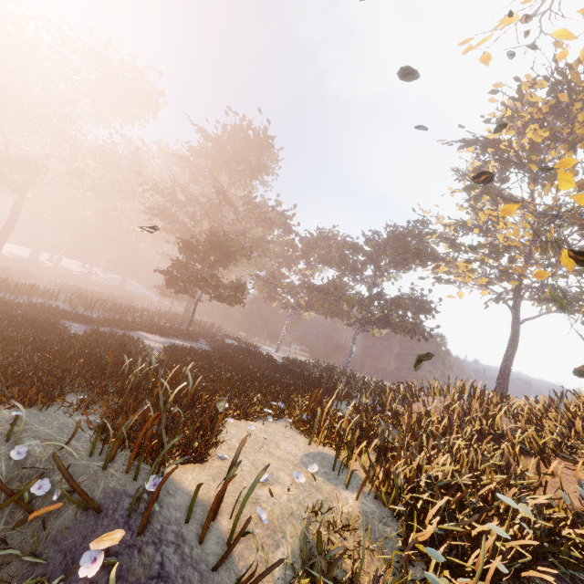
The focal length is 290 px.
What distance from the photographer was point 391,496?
252 inches

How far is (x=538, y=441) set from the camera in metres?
9.62

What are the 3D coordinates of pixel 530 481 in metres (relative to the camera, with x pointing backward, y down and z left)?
(-7.83, 5.08, -6.40)

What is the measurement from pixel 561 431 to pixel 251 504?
1075 centimetres

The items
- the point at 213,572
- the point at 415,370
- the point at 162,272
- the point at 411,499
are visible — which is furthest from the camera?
the point at 162,272

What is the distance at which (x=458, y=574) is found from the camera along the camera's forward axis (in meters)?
4.81

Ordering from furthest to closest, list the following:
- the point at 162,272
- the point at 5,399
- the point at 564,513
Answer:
1. the point at 162,272
2. the point at 564,513
3. the point at 5,399

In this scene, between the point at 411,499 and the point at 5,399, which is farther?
the point at 411,499

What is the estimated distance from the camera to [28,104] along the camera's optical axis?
33.4m

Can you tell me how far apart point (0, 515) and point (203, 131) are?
3688 centimetres

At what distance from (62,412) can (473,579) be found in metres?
8.02

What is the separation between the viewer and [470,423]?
11.4m

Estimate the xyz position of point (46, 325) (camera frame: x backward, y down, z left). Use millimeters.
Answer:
(-12609, 1438, 10580)

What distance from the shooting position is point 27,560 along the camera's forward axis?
357cm

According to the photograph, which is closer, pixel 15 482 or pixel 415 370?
pixel 415 370

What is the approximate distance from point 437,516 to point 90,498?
5.71 m

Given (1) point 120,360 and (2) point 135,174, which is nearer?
(1) point 120,360

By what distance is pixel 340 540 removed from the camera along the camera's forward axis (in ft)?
16.8

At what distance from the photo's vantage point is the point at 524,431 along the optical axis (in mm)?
10219

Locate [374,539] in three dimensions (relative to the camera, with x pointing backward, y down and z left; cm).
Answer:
(-521, 442, -147)

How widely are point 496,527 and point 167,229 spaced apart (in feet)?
124

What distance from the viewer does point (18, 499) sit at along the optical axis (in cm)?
388

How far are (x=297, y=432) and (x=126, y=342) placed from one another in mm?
9365
